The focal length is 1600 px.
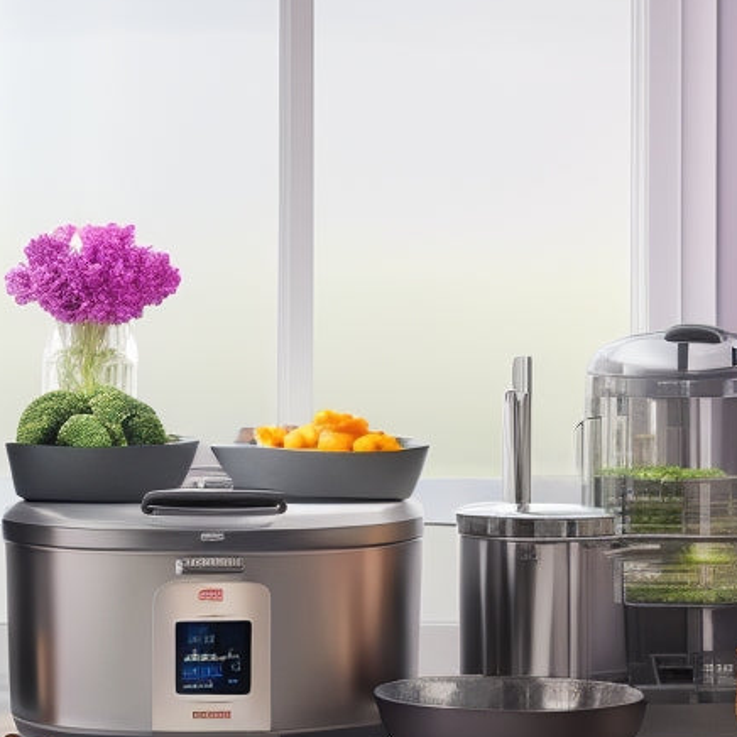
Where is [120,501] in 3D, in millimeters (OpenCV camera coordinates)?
(-253, 135, 1629)

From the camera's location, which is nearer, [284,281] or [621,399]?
[621,399]

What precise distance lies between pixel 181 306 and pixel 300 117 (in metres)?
0.29

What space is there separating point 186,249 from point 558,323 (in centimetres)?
50

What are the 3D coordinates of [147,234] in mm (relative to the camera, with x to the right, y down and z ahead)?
(-292, -178, 2108)

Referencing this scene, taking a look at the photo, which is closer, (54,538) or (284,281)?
(54,538)

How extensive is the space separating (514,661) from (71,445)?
50cm

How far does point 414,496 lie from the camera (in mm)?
2126

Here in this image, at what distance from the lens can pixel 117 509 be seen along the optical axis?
5.15ft

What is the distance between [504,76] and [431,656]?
2.52ft

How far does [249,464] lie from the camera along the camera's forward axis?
5.55ft

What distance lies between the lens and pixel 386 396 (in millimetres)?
2120

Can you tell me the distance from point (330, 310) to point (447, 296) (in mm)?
155

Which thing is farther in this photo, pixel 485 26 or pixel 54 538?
pixel 485 26

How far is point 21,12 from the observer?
6.86ft

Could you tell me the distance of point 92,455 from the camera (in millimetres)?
1615

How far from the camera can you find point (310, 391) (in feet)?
6.92

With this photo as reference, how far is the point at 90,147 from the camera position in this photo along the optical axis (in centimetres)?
210

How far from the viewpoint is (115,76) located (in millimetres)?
2099

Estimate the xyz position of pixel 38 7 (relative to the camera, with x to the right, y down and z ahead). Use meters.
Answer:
(-0.44, -0.48, 2.09)

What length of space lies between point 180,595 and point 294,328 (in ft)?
2.13
